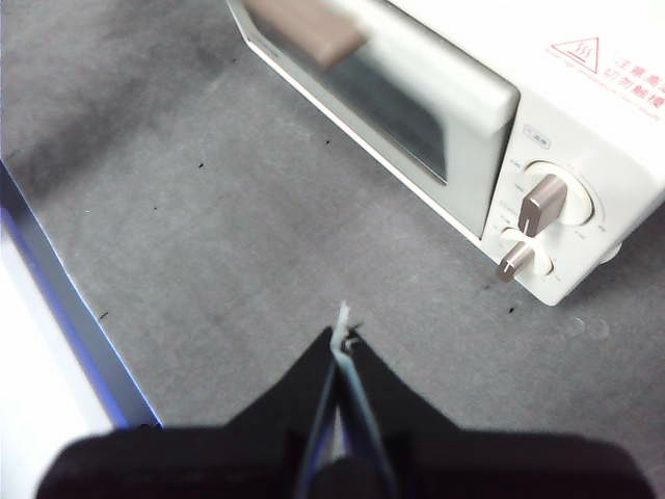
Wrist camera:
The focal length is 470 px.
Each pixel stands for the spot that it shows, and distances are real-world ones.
point-to-point distance the spot at pixel (321, 126)–the spot at pixel (613, 399) = 31.9 centimetres.
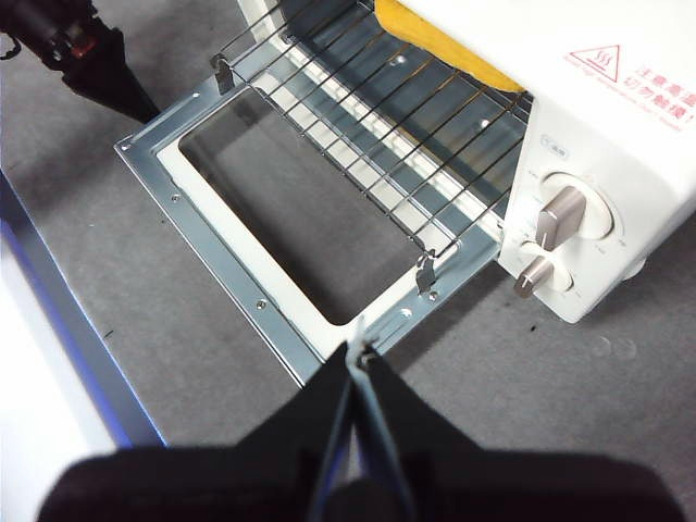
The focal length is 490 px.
point-to-point distance the spot at pixel (445, 296)–the spot at pixel (497, 140) = 14.1 centimetres.
